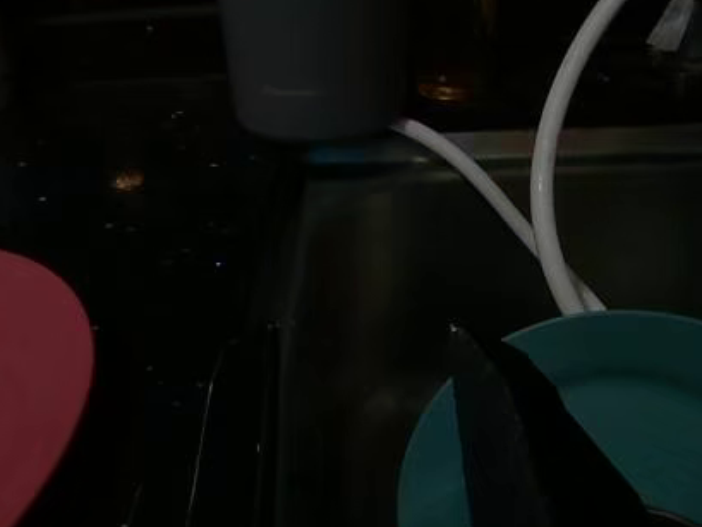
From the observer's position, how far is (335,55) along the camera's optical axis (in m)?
0.40

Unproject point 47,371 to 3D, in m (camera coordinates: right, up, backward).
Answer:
(-0.102, -0.036, -0.227)

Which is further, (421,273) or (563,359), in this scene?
(421,273)

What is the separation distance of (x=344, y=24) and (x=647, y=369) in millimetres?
238

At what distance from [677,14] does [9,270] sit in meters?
0.43

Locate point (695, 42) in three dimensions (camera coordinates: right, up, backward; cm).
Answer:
(22.9, 14.8, -46.5)

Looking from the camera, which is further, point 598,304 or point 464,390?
point 598,304

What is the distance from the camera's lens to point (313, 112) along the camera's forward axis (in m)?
0.41

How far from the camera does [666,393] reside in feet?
1.03

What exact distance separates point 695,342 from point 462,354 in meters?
0.24

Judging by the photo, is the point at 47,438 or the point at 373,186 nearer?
the point at 47,438

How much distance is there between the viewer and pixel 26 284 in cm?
26.2

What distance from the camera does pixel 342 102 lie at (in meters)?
0.41

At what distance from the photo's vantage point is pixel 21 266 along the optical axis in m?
0.27

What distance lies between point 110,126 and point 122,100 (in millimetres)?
50

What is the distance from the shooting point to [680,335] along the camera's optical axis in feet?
1.00

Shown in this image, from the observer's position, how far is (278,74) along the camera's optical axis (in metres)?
0.40
